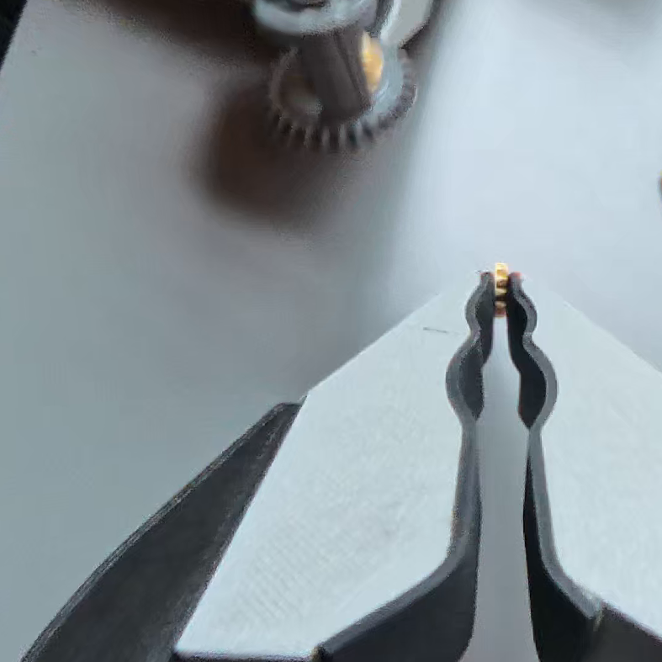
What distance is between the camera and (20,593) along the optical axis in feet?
0.55

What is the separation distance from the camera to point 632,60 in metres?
0.19

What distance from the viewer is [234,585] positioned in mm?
75

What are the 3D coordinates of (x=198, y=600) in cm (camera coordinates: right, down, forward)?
(-1.2, 2.8, 7.4)

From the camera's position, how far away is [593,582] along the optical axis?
6.6 cm

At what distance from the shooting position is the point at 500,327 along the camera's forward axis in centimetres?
16.6

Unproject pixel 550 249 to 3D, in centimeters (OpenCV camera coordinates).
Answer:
(6.1, -2.2, 17.4)

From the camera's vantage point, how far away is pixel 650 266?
16.7cm

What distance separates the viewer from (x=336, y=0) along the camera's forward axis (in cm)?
11.1

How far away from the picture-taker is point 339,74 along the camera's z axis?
11.5 cm

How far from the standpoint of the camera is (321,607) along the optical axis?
0.07m
